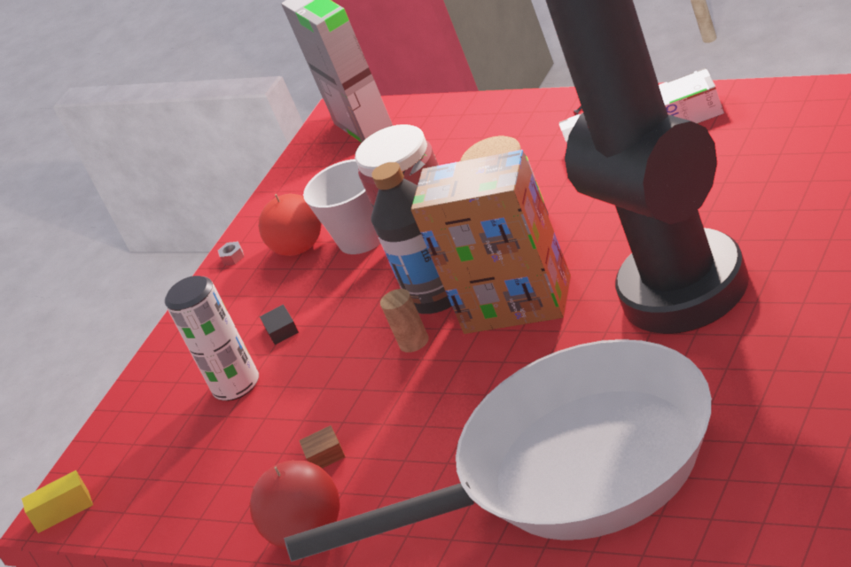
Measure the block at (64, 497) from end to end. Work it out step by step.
Actual size ≈ 6.4 cm
Edges: (28, 516), (85, 487)
Size in pixels = √((85 - 28)² + (516 - 487)²) = 64 px
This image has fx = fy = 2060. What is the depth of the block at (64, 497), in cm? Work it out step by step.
Depth = focal length · actual size / size in pixels = 2060 · 6.4 / 64 = 206.0 cm
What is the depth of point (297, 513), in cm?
187.9
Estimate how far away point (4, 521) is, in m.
3.520
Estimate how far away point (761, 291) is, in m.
1.997
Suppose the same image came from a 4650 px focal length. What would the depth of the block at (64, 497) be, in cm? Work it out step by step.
Depth = focal length · actual size / size in pixels = 4650 · 6.4 / 64 = 465.0 cm
